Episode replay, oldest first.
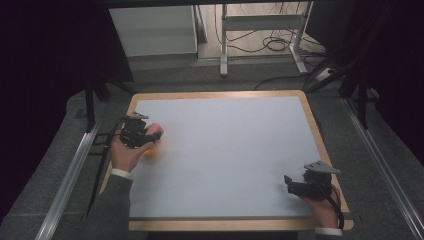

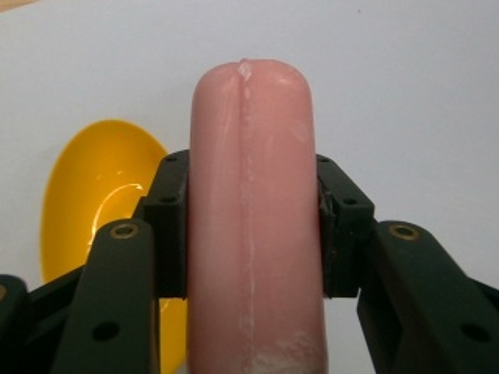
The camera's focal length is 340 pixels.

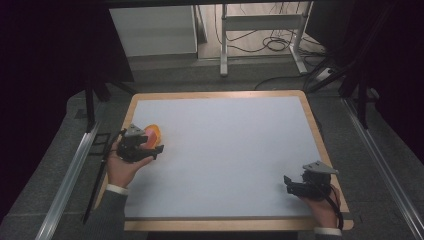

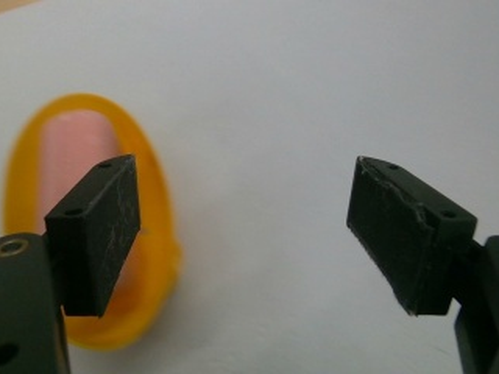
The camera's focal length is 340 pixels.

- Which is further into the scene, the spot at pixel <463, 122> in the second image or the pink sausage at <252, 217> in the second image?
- The spot at pixel <463, 122> in the second image.
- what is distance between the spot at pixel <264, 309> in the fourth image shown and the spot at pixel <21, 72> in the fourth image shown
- Around 24.4 cm.
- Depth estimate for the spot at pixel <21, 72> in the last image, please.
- Around 24.2 cm.
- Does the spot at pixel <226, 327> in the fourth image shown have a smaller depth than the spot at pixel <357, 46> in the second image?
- Yes.
